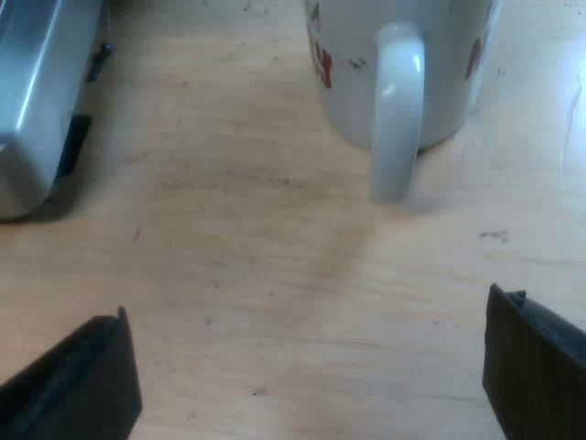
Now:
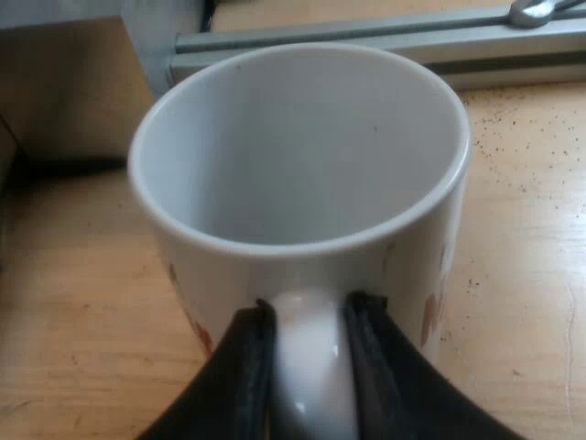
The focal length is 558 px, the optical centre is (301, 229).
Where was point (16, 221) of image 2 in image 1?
[118, 13]
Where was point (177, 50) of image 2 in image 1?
out of view
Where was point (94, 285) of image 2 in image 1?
[190, 68]
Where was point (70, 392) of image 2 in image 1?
[180, 145]
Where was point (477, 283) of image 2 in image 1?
[504, 72]
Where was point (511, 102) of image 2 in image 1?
out of view
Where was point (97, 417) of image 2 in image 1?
[203, 162]
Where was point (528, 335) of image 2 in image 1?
[539, 113]
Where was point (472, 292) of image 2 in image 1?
[499, 80]
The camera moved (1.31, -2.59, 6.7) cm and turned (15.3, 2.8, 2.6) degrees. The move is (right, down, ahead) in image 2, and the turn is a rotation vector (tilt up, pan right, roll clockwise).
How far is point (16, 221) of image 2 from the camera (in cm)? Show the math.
Same point in image 1: (118, 13)
Lens distortion: small
Corrected for the turn = (118, 13) rotated by (-15.3, -2.8, -2.6) degrees = (94, 178)
Parallax in x = 94 − 16 = 78 px
Pixels from centre = 94 − 301 = -207 px
Depth = (focal length × move right − pixels from centre × move ahead) ÷ parallax = (558 × 1.31 − (-207) × 6.7) ÷ 78 = (730.98 − (-1386.9)) ÷ 78 = 2117.88 ÷ 78 = 27.2 cm
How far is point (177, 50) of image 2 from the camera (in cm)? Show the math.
Same point in image 1: out of view, so can't triangulate
Estimated depth ≈ 30.1 cm
